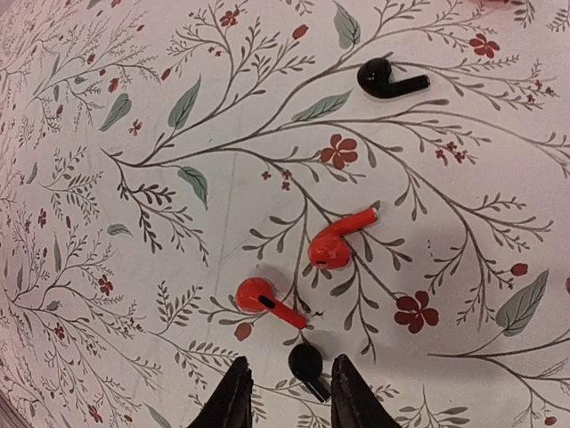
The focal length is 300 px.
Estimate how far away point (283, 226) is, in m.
0.133
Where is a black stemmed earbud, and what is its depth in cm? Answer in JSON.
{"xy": [375, 73], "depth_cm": 11.2}
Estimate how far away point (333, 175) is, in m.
0.128
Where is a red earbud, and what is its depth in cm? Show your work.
Pixel: (329, 251)
Opposite edges: (319, 268), (357, 213)
Apparent span = sqrt((357 - 319)**2 + (268 - 213)**2) = 67 px
True span ~ 2.7 cm
Distance = focal length * true span / apparent span = 300 * 2.7 / 67 = 12.1 cm
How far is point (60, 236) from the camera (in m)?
0.189
